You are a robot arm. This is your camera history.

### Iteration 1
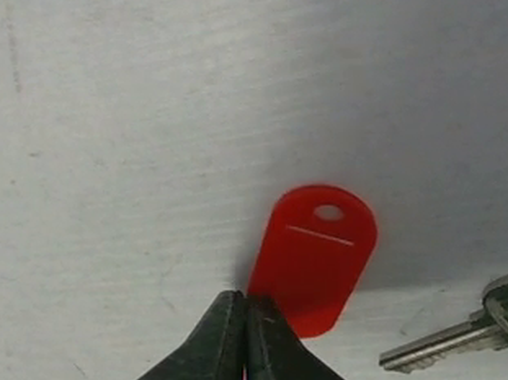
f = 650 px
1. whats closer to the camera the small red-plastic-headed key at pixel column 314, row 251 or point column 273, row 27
point column 273, row 27
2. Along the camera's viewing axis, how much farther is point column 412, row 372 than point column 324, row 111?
4.4 centimeters

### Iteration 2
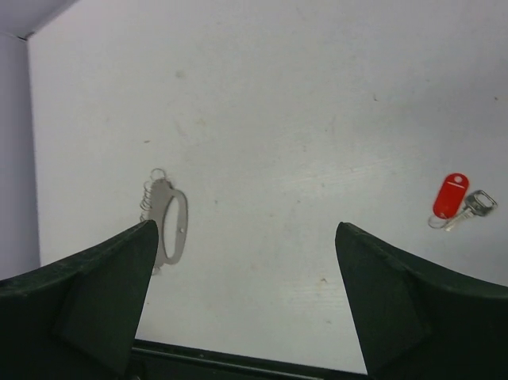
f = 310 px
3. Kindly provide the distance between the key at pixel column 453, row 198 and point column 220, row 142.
30.4 centimeters
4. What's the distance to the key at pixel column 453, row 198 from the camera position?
31.4 centimeters
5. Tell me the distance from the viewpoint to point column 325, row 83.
38.7 centimeters
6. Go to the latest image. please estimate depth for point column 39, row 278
7.8 centimeters
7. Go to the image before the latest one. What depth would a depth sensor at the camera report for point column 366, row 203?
12.4 centimeters
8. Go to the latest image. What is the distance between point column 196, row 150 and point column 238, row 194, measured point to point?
10.6 centimeters
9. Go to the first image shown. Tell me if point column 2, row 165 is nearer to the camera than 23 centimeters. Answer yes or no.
yes
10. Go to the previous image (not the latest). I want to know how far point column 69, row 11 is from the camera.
11.1 centimeters
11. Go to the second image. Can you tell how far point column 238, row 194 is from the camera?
44.9 centimeters
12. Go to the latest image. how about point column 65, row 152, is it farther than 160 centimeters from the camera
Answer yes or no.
no
